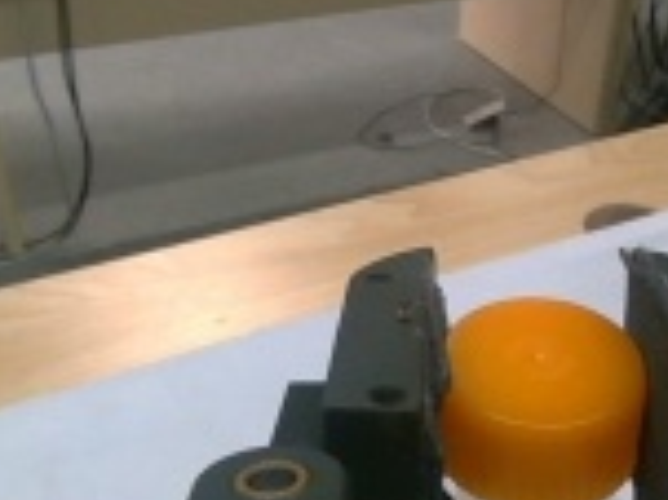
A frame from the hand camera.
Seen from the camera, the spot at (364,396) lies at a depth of 8 cm.
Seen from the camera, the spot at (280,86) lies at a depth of 223 cm.
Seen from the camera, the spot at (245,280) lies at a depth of 45 cm.
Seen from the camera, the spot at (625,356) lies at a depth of 10 cm.
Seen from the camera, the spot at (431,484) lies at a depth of 8 cm.
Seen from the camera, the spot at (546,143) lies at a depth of 192 cm.
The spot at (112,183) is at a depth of 186 cm.
